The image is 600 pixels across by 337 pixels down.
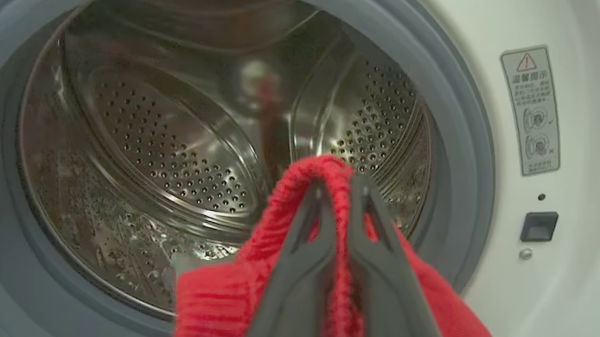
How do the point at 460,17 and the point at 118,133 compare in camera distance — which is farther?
the point at 118,133

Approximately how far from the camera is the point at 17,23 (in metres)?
0.194

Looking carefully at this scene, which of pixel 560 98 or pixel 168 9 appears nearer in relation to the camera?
pixel 560 98

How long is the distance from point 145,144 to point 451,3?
1.657 ft

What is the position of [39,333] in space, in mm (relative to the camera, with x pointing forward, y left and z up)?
(283, 165, -105)

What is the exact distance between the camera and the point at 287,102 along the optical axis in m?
0.584

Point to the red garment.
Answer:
[220, 327]

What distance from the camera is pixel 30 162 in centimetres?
31.8

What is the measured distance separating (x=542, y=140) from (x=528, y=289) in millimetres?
117

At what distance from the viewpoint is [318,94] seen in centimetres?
57.4

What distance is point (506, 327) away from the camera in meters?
0.303

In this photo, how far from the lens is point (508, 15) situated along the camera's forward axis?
0.665ft

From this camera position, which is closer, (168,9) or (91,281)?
(91,281)

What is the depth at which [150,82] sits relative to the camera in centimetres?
57.8

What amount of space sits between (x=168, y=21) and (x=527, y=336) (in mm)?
506

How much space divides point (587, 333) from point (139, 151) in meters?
0.561

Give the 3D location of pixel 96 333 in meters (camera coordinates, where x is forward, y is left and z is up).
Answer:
(0.319, 0.146, -0.119)

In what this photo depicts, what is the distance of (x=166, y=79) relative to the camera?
1.890ft
